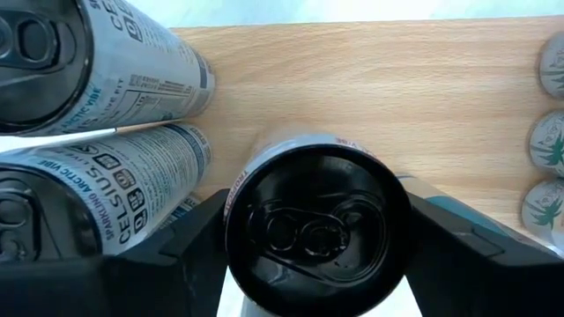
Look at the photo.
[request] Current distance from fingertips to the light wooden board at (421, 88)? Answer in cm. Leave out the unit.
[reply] 17.7
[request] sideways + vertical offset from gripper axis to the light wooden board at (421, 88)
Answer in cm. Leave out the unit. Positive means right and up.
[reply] (10.3, 2.8)
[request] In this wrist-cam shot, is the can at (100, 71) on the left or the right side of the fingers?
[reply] left
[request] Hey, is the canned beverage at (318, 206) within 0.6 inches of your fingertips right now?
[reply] Nope
